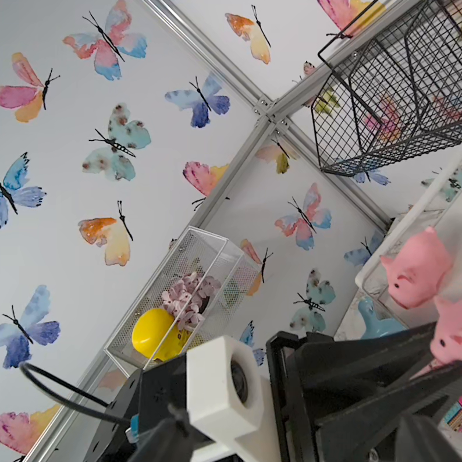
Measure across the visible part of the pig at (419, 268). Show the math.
Real span ≈ 4.2 cm
Opposite edges: (388, 288), (447, 252)
Span in pixels = √((447 − 388)² + (288 − 252)²) = 69 px
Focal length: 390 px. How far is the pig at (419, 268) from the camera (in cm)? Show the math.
Distance = focal length × real span ÷ span in pixels = 390 × 4.2 ÷ 69 = 23.7 cm
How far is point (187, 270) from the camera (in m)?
0.78
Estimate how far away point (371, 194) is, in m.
0.97
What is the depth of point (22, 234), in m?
0.73
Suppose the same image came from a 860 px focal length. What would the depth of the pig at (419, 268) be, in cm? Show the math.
Distance = focal length × real span ÷ span in pixels = 860 × 4.2 ÷ 69 = 52.3 cm
